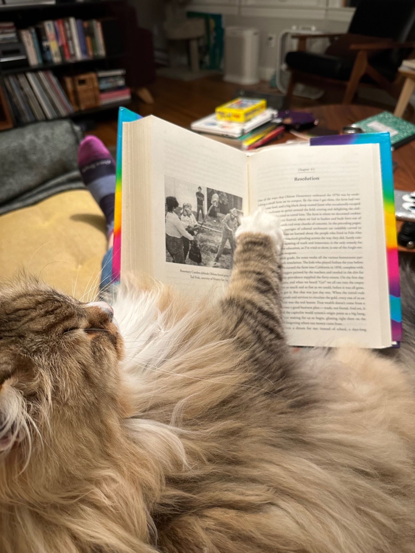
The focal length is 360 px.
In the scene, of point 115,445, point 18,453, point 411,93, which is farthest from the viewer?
point 411,93

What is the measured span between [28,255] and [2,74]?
2.38 m

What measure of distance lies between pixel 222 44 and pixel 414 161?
4.20m

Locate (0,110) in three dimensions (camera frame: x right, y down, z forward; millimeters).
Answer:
(-1720, -1386, 2969)

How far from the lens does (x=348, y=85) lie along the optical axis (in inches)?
120

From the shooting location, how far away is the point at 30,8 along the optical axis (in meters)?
2.79

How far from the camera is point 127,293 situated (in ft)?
2.53

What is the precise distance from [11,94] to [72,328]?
125 inches

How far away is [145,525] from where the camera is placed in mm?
486

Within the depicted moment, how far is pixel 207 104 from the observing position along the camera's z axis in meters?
3.81

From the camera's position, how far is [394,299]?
0.79m

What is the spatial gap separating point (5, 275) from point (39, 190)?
0.68 meters

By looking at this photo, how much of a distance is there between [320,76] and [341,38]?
0.54 meters

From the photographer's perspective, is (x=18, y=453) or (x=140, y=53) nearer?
(x=18, y=453)

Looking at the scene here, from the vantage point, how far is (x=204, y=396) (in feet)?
2.10

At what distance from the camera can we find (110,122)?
356 centimetres

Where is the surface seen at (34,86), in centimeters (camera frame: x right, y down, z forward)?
(-145, -159, 298)

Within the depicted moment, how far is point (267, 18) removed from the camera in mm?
4141

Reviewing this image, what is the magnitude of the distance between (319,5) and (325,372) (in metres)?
4.31

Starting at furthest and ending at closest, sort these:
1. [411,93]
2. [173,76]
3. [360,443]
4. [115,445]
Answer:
1. [173,76]
2. [411,93]
3. [360,443]
4. [115,445]

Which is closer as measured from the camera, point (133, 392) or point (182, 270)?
point (133, 392)

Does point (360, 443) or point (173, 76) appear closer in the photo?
point (360, 443)

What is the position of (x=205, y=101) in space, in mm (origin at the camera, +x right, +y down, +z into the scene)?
(-17, -1913, 3893)
